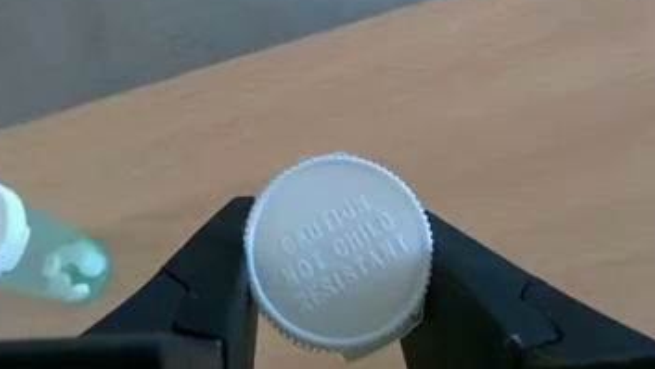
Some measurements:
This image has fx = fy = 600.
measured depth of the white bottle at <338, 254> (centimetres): 8.5
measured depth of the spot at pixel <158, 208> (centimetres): 20.2
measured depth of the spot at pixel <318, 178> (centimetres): 8.9
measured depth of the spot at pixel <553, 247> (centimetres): 18.8
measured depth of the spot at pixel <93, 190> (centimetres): 20.6
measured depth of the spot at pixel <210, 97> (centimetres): 21.3
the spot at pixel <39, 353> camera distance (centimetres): 3.6
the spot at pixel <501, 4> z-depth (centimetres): 21.5
